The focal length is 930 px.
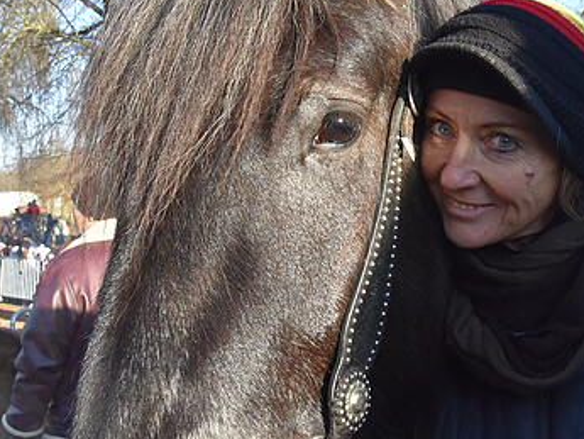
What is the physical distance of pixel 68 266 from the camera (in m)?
4.13

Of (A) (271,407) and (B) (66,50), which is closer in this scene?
(A) (271,407)

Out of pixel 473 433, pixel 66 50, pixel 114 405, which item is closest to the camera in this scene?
pixel 114 405

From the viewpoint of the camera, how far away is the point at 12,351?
5.61 meters

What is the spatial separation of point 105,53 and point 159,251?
0.37 metres

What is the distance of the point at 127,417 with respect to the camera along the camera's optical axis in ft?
4.07

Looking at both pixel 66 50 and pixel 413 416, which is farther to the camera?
pixel 66 50

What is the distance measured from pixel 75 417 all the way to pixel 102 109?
47 centimetres

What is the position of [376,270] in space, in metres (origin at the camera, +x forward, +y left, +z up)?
(1.36, -0.12, -0.07)

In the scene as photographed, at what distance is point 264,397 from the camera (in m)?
1.27

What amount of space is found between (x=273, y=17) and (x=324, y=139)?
0.19 meters

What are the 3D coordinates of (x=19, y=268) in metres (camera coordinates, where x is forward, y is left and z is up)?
(20.50, 5.73, -1.07)

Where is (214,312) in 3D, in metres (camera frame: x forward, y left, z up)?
(1.28, 0.10, -0.13)

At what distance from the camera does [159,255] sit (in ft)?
4.34

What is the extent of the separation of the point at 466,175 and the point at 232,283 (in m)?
0.39

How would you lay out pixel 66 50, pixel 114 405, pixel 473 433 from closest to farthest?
1. pixel 114 405
2. pixel 473 433
3. pixel 66 50

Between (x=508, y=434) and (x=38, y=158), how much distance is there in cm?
214

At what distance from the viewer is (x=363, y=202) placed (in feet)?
4.50

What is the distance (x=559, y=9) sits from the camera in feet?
4.73

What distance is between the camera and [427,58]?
140 centimetres

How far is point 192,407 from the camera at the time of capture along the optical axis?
4.06 feet

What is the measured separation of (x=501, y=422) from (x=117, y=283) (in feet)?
2.14

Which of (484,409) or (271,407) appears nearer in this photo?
(271,407)
